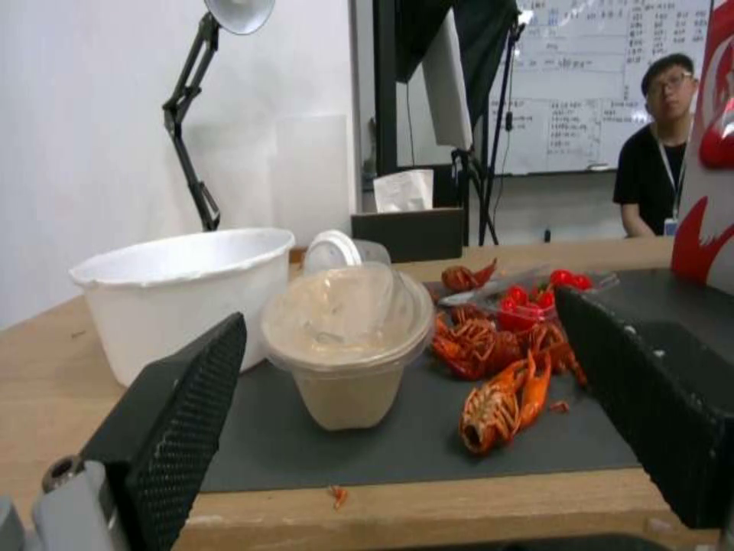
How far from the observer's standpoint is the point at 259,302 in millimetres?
373

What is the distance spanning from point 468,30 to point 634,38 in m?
1.717

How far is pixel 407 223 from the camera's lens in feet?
2.420

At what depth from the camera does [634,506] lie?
0.725ft

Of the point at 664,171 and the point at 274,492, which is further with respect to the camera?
the point at 664,171

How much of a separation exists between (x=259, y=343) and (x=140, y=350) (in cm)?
10.6

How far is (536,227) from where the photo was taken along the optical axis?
105.12 inches

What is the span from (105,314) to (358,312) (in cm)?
22.9

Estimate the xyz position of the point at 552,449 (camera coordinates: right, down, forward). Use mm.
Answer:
(131, 90, 264)

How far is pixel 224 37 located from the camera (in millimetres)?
771

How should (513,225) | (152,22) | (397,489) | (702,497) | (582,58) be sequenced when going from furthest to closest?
(513,225) → (582,58) → (152,22) → (397,489) → (702,497)

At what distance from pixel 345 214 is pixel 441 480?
1.944 feet

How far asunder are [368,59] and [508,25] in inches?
38.20

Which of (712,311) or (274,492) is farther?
(712,311)

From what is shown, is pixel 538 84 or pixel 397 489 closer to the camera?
pixel 397 489

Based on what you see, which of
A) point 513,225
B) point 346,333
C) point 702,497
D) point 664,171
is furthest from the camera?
point 513,225

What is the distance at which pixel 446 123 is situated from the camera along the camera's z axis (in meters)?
1.420

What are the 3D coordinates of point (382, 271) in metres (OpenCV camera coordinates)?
(0.016, -0.006, 0.377)

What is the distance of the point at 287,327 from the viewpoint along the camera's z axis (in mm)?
291

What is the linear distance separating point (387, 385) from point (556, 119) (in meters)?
2.520

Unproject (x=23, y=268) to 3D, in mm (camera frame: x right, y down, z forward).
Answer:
(-774, -20, 835)

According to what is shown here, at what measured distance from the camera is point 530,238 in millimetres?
2687

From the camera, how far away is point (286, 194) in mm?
782
